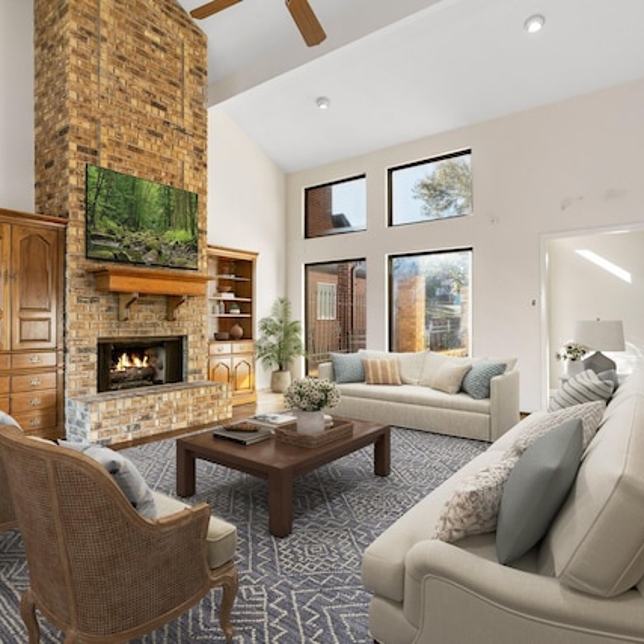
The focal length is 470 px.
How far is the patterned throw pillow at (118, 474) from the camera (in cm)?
160.6
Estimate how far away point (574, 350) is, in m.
4.887
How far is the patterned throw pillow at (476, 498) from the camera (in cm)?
159.2
